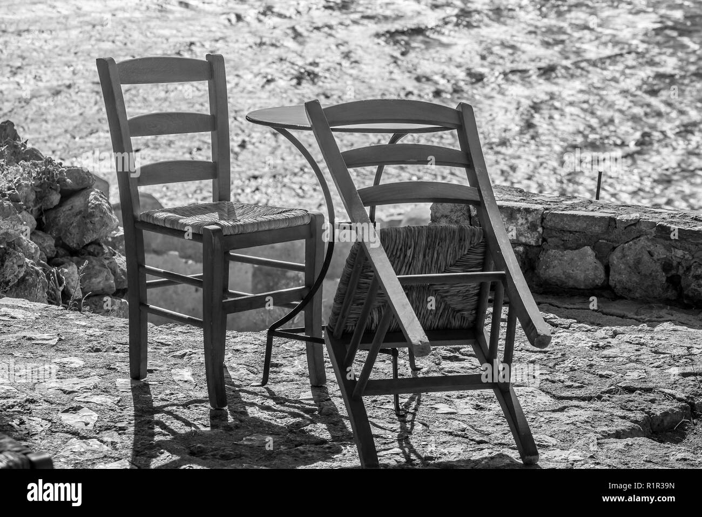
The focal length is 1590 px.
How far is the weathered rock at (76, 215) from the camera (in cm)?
735.2
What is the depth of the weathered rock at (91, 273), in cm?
734.0
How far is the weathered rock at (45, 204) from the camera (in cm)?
727.7
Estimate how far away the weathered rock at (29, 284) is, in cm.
652.0
